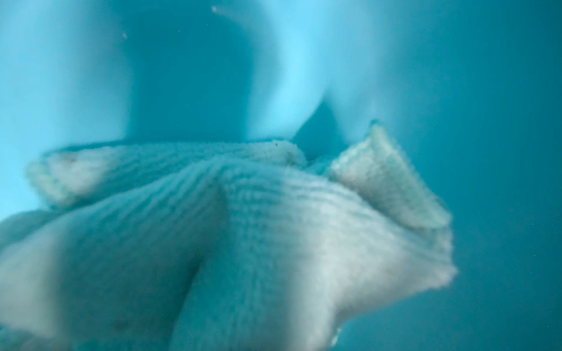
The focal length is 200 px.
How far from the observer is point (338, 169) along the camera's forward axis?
0.06 meters

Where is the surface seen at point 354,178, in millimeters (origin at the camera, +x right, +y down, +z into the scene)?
(25, 2, 60)

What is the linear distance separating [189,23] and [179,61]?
13 millimetres

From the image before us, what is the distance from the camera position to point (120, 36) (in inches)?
2.58

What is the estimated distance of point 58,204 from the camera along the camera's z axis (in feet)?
0.22

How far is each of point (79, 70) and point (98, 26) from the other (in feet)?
0.05

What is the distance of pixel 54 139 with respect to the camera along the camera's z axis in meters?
0.07

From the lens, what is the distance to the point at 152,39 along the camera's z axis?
0.07 m

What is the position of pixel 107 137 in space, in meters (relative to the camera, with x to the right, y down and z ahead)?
(-0.063, -0.012, 0.075)

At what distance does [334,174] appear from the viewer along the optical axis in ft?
0.20

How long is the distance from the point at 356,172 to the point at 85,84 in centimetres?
9.2

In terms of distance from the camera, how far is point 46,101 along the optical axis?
2.41 inches

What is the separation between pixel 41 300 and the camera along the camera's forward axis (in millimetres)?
59

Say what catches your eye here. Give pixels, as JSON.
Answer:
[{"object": "white ribbed cloth", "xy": [243, 243]}]

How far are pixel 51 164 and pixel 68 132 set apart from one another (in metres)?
0.01
